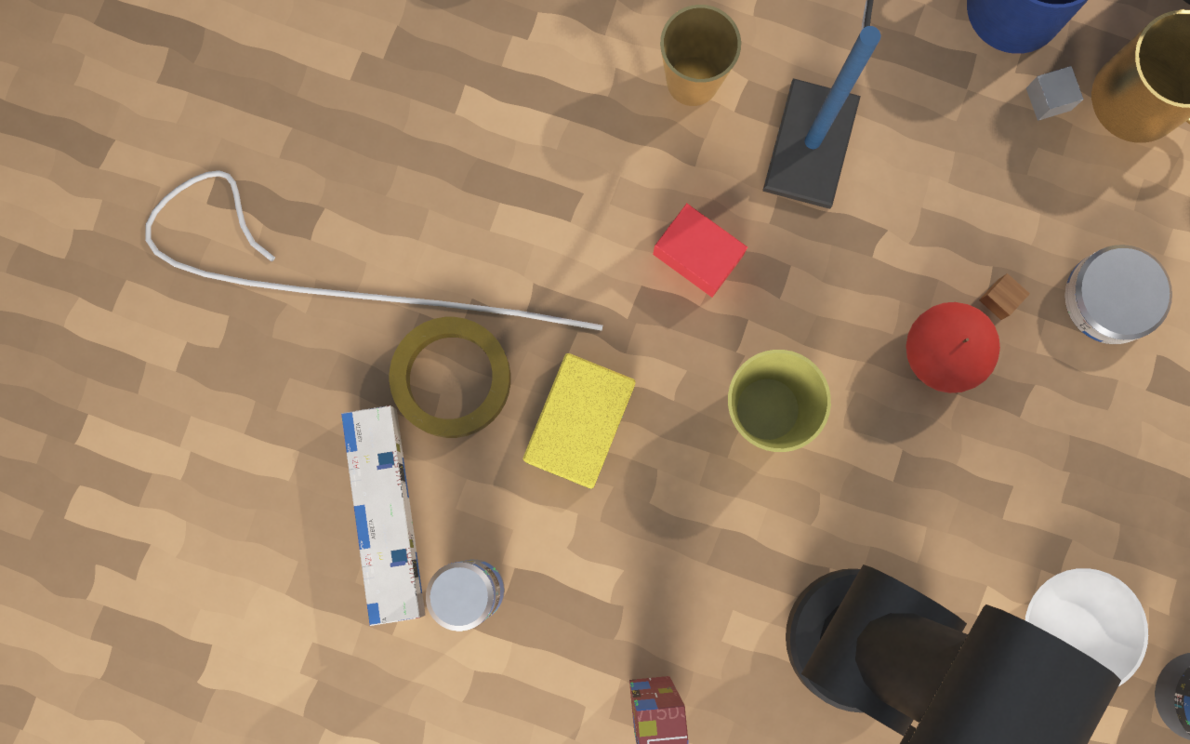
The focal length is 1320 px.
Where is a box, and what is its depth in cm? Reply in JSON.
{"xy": [383, 515], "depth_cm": 112.9}
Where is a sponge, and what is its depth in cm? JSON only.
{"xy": [579, 420], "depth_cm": 115.1}
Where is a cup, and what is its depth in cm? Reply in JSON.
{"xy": [698, 52], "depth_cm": 120.5}
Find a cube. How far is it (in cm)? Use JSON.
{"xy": [1054, 93], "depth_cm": 118.0}
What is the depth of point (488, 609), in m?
1.03
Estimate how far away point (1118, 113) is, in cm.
117.4
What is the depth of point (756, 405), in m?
1.17
